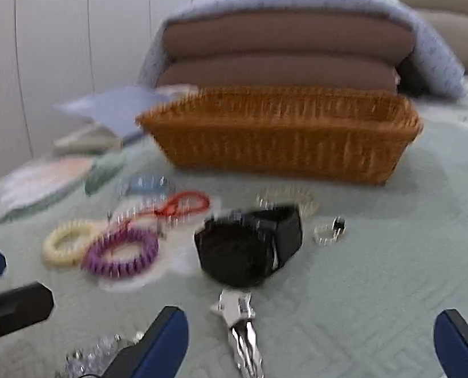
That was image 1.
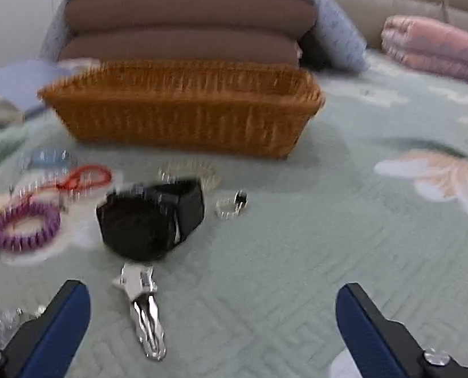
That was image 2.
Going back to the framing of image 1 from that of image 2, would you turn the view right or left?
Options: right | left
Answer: left
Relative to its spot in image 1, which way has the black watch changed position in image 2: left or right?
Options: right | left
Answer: left
